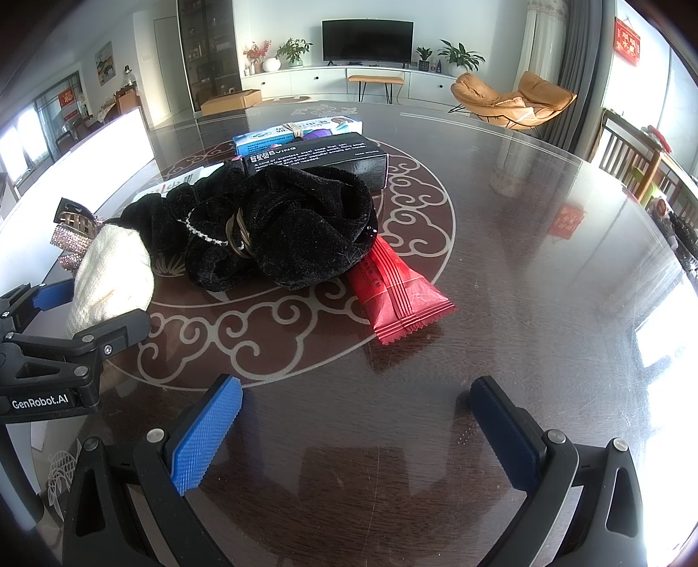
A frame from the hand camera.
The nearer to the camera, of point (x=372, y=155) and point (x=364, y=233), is point (x=364, y=233).
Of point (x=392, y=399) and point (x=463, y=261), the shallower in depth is point (x=392, y=399).
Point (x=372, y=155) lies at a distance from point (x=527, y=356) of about 16.9 cm.
